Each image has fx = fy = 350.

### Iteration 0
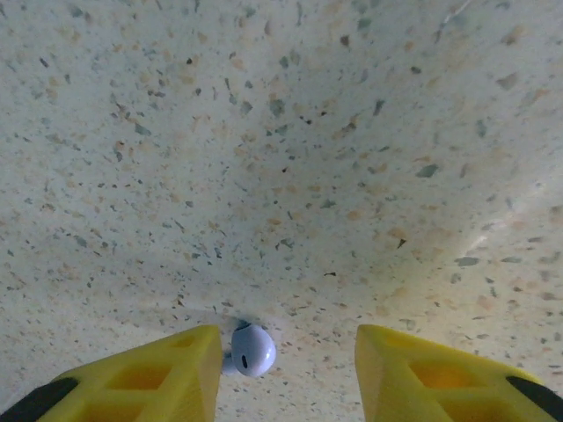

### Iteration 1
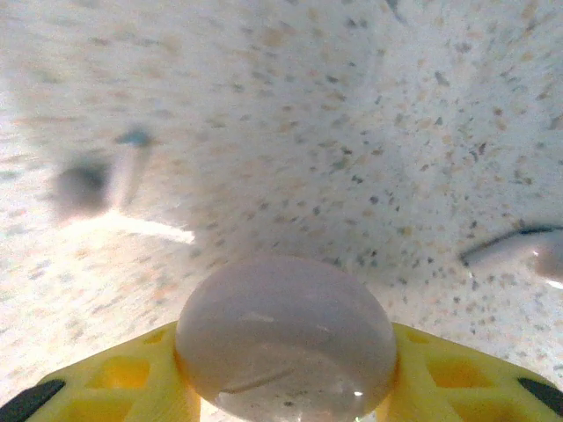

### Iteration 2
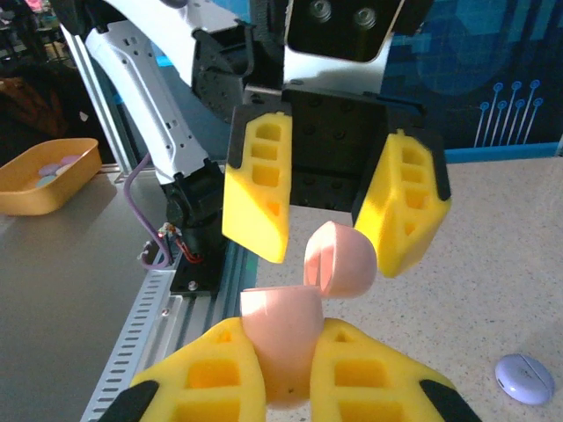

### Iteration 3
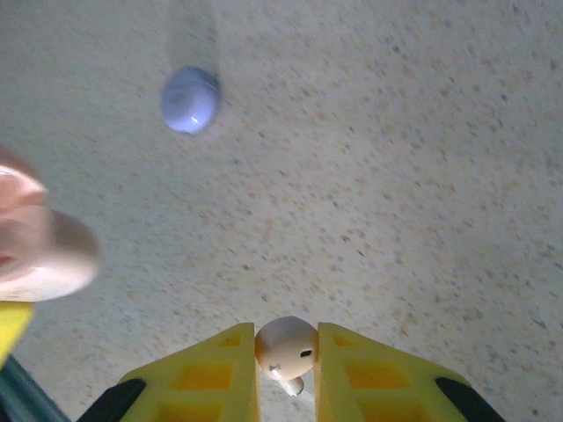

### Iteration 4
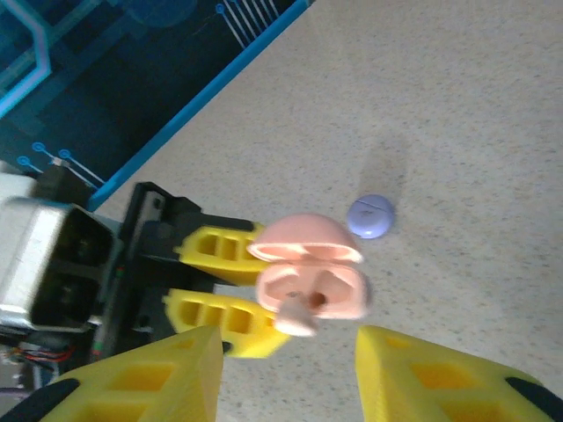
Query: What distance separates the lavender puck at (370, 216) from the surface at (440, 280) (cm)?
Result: Measured in 3D, the distance from the lavender puck at (370, 216) to the surface at (440, 280) is 8.9 cm.
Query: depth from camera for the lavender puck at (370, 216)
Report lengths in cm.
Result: The lavender puck at (370, 216) lies at roughly 35.2 cm from the camera.
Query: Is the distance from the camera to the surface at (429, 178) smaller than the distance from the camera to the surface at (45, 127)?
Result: Yes.
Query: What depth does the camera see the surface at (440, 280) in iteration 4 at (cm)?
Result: Seen from the camera, the surface at (440, 280) in iteration 4 lies at a depth of 30.8 cm.
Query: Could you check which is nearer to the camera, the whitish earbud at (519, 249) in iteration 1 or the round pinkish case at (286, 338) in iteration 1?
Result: Of the whitish earbud at (519, 249) in iteration 1 and the round pinkish case at (286, 338) in iteration 1, the lower depth value goes to the round pinkish case.
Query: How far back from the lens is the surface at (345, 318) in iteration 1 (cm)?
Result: The surface at (345, 318) in iteration 1 lies at roughly 6.8 cm from the camera.
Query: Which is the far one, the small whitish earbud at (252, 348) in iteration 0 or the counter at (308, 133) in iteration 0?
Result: Between the small whitish earbud at (252, 348) in iteration 0 and the counter at (308, 133) in iteration 0, the greater distance from the camera belongs to the small whitish earbud.
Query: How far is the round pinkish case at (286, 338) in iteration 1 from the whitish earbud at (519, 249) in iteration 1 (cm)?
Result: As the crow flies, the round pinkish case at (286, 338) in iteration 1 to the whitish earbud at (519, 249) in iteration 1 is 7.1 cm.
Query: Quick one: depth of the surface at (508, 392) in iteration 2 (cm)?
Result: The estimated depth of the surface at (508, 392) in iteration 2 from the camera is 33.8 cm.
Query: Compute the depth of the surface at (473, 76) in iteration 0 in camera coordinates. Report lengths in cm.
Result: The surface at (473, 76) in iteration 0 lies at roughly 6.2 cm from the camera.
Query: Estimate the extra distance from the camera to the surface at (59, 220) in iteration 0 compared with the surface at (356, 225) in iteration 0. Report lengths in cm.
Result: Behind the surface at (356, 225) in iteration 0, at a greater camera distance, sits the surface at (59, 220) in iteration 0, by 2.7 cm.
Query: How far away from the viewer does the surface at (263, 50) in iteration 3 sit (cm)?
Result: Looking through the camera, the surface at (263, 50) in iteration 3 is about 24.6 cm away.
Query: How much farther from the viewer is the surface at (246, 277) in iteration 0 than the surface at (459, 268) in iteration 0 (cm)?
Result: The surface at (246, 277) in iteration 0 is farther from the camera than the surface at (459, 268) in iteration 0 by 2.1 cm.
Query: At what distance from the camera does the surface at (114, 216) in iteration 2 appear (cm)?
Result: Relative to the camera, the surface at (114, 216) in iteration 2 sits at a depth of 67.2 cm.
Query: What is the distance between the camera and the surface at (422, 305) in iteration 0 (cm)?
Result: The distance between the camera and the surface at (422, 305) in iteration 0 comes out to 9.4 cm.
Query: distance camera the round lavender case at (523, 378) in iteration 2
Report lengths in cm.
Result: From the lens, the round lavender case at (523, 378) in iteration 2 is about 33.7 cm away.
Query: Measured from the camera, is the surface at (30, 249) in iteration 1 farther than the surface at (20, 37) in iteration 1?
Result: Yes.
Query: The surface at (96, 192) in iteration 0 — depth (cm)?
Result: The camera depth at the surface at (96, 192) in iteration 0 is 10.2 cm.
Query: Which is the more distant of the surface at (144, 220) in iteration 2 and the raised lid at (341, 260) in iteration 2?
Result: Out of the surface at (144, 220) in iteration 2 and the raised lid at (341, 260) in iteration 2, the one further from the camera is the surface at (144, 220) in iteration 2.
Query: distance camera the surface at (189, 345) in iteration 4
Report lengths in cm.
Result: In camera coordinates, the surface at (189, 345) in iteration 4 has a depth of 7.8 cm.
